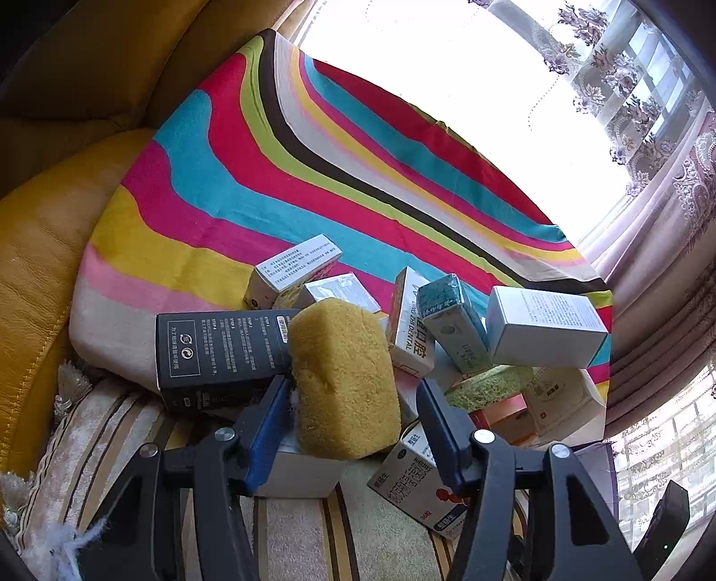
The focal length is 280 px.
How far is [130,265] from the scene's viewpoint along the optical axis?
0.143m

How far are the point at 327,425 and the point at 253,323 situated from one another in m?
0.065

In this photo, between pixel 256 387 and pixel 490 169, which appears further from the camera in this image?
pixel 490 169

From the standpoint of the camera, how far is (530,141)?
0.503m

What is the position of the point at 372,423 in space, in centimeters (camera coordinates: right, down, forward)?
(0.7, 4.3, 9.6)

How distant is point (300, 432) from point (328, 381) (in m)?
0.025

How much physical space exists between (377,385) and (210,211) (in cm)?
20.9

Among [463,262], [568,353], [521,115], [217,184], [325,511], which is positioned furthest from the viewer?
[521,115]

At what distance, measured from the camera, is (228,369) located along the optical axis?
0.110 metres

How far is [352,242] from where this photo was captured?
0.282 meters

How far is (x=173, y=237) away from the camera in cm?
17.5

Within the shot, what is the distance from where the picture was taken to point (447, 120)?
52.4 centimetres

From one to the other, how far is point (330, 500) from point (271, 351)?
84 mm

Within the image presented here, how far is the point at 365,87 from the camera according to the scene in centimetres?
44.6

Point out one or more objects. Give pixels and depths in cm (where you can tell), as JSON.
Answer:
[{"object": "black box", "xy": [215, 352], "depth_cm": 11.1}, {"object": "rainbow-striped cloth", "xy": [286, 178], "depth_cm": 29.9}, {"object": "yellow sponge", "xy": [344, 380], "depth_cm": 9.5}, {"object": "yellow leather sofa", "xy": [40, 250]}]

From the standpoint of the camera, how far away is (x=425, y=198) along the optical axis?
50.2cm

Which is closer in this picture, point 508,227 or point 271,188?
point 271,188

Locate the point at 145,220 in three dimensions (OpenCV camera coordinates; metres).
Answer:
(-0.160, -0.068, 0.159)
